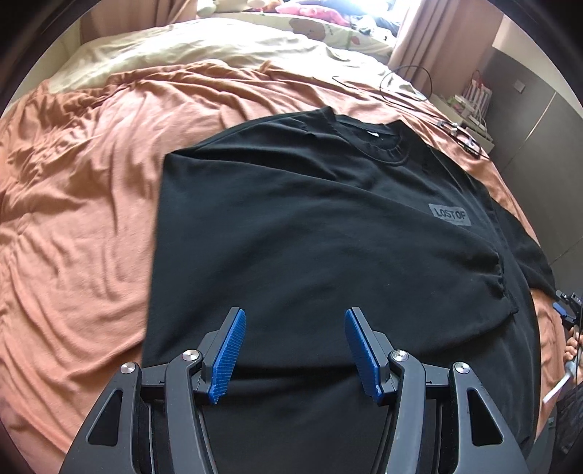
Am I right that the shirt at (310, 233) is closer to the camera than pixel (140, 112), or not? yes
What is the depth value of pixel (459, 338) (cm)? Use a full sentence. The estimated depth of pixel (459, 338) from the camera is 17.5 cm.
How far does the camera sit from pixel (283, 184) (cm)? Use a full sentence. Pixel (283, 184) has a depth from the camera of 23.8 cm.
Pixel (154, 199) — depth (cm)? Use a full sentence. Pixel (154, 199) lies at roughly 21.7 cm from the camera.
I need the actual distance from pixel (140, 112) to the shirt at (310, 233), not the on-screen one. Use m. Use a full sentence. In the real scene, pixel (140, 112) and the shirt at (310, 233) are separated by 0.362 m, point to point.
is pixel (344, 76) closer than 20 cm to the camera no
